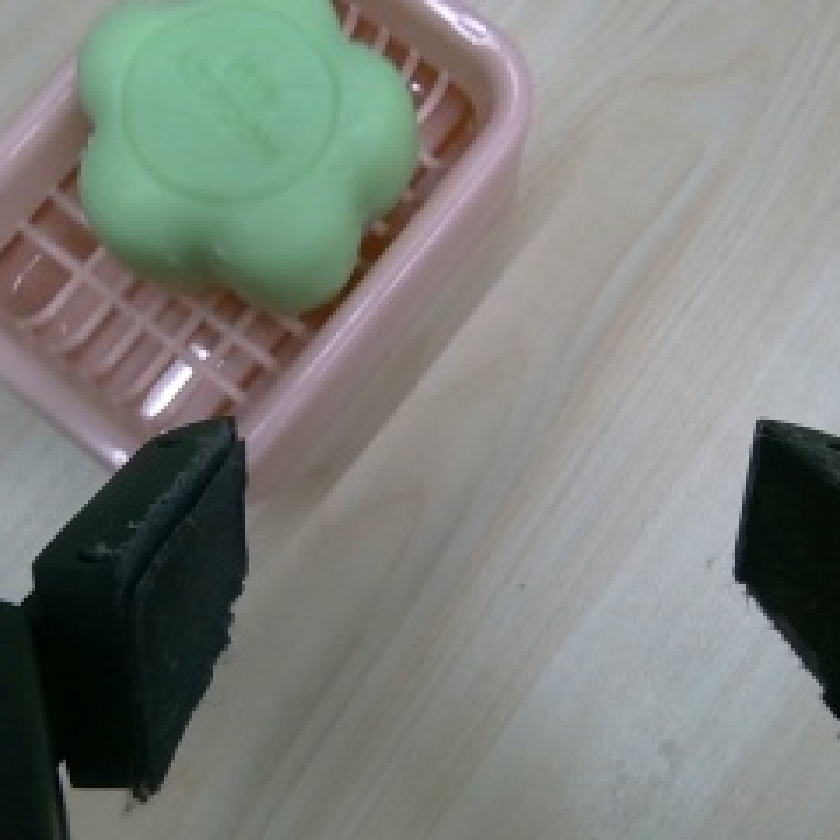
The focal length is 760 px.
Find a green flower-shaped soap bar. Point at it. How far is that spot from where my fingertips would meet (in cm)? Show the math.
Where the fingertips would meet: pixel (492, 470), depth ≈ 11.4 cm
Green flower-shaped soap bar: pixel (250, 159), depth ≈ 13.4 cm
Forward = object depth - fingertip depth = 13.4 - 11.4 = 2.0 cm
Right of the fingertips ≈ -4.1 cm
Down from the fingertips ≈ -5.4 cm
Straight-line distance = √(forward² + right² + down²) = √(2.0² + (-4.1)² + (-5.4)²) = 7.1 cm
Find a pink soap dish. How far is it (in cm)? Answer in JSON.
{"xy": [134, 358], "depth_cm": 16.6}
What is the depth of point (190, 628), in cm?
7.7
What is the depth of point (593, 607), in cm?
17.8
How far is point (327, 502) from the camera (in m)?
0.179
